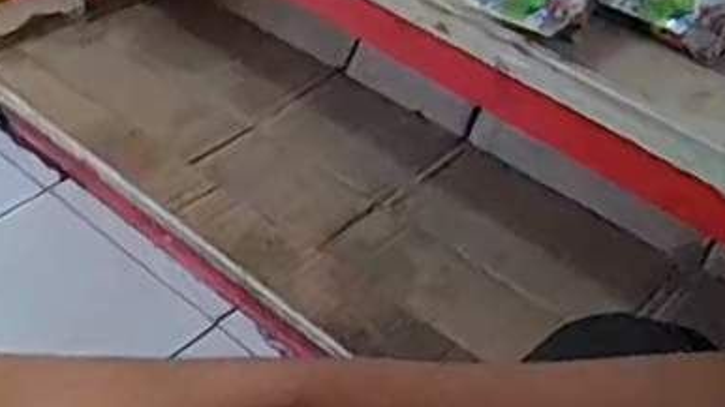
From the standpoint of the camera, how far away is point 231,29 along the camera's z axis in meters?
1.469

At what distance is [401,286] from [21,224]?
1.611ft

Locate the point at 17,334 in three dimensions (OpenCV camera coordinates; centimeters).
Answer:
(-38.7, 14.7, 124.3)

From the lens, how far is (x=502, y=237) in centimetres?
117.8

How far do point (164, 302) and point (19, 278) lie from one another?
0.194 metres

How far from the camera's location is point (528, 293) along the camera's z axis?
1136 mm

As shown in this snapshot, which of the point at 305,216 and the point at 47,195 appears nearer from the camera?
the point at 305,216

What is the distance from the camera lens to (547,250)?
1.174 meters

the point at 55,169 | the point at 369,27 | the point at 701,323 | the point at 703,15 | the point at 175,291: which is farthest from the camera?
the point at 55,169

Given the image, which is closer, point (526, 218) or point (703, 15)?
point (703, 15)

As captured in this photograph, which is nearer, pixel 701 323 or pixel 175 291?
pixel 701 323

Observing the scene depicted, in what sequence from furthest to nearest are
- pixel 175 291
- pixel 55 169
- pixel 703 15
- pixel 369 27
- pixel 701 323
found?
pixel 55 169, pixel 175 291, pixel 701 323, pixel 369 27, pixel 703 15

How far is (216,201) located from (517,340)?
37.2 cm

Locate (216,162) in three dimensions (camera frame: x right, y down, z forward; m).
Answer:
(-0.168, -0.048, 1.253)

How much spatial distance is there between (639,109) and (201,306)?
2.210ft

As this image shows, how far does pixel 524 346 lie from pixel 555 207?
196 millimetres

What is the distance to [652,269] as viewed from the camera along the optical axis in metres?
1.152

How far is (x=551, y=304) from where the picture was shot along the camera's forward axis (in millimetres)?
1130

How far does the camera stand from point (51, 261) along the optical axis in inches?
50.85

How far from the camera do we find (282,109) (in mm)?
1322

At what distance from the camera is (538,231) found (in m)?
1.189

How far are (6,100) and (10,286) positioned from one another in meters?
0.238

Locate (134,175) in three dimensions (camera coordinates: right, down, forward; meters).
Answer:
(-0.254, -0.032, 1.215)
